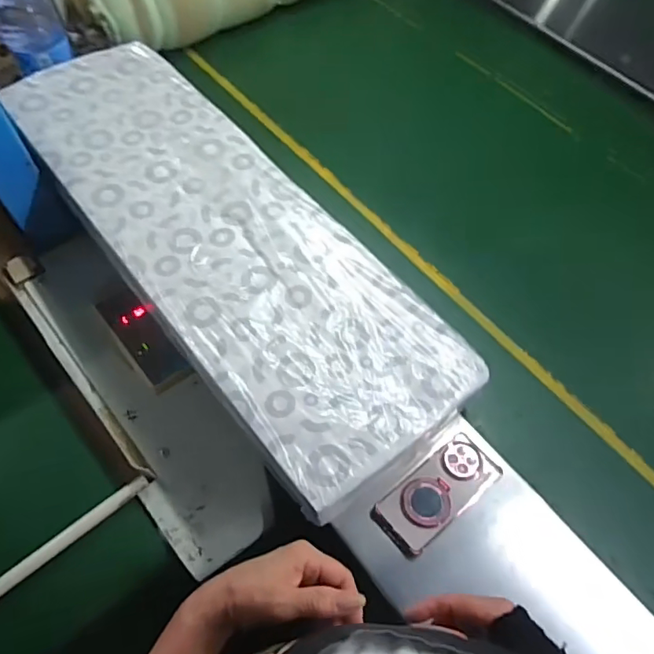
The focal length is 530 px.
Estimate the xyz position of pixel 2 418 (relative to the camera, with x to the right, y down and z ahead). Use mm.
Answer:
(-609, 173, 975)

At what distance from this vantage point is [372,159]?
1.641 m

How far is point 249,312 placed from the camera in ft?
2.259

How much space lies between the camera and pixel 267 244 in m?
0.748

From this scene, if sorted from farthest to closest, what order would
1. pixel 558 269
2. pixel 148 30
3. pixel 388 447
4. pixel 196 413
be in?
1. pixel 558 269
2. pixel 148 30
3. pixel 196 413
4. pixel 388 447

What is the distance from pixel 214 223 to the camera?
77.6 centimetres

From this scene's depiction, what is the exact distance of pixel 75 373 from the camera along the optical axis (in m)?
0.808

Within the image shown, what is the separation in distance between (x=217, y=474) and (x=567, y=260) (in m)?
1.229

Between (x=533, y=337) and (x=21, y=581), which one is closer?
(x=21, y=581)

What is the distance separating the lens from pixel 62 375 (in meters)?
0.755

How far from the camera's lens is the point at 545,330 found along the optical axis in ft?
5.427

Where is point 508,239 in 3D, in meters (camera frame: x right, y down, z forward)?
(0.576, -0.274, 1.698)

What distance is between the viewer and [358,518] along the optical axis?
637 millimetres

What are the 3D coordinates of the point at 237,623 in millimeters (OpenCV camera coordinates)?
(-63, 209, 354)

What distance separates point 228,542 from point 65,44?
3.040 ft

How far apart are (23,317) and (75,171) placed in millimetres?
237

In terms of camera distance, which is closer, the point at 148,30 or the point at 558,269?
the point at 148,30

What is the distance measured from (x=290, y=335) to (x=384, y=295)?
0.140 metres

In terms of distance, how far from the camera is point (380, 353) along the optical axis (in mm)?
669

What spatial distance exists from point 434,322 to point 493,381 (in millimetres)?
163

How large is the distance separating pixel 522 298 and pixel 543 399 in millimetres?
999

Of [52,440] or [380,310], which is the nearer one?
[380,310]

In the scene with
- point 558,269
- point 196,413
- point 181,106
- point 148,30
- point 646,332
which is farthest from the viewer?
point 558,269
